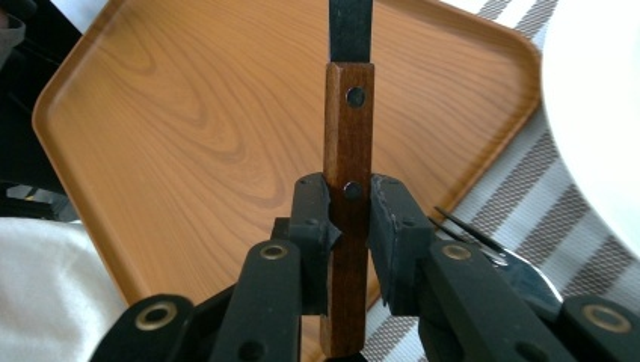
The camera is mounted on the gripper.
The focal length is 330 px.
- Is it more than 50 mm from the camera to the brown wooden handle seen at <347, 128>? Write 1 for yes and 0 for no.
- 1
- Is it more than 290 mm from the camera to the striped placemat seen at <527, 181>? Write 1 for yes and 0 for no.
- 0
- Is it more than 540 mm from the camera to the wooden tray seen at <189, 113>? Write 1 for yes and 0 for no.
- 0
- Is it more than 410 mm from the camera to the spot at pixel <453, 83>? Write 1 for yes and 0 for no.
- 0
